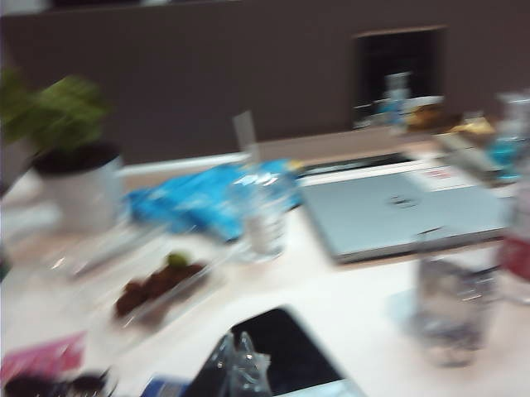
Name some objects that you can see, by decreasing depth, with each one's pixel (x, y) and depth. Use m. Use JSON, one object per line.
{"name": "blue hand sanitizer bottle", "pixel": [505, 149], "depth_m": 0.713}
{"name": "blue plastic bag", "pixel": [199, 202], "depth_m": 0.628}
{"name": "silver laptop", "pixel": [381, 215], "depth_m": 0.595}
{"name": "potted green plant", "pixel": [60, 121], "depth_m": 0.513}
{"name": "clear plastic food container", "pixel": [89, 297], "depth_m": 0.491}
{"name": "clear drinking glass", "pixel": [260, 202], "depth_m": 0.484}
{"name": "pink packet", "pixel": [52, 358], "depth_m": 0.406}
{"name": "black smartphone", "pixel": [296, 363], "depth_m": 0.375}
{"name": "clear drinking glass", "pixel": [455, 298], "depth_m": 0.362}

